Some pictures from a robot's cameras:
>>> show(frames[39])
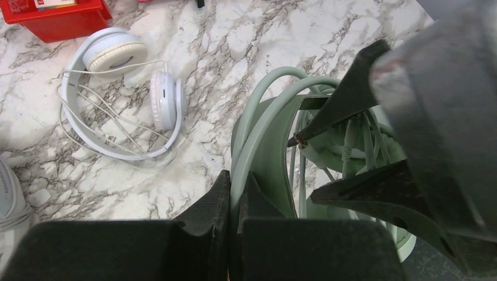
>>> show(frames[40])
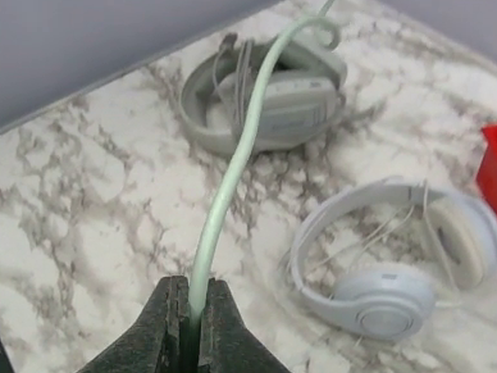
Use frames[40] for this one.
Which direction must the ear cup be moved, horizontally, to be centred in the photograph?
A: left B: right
A
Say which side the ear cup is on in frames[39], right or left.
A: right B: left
B
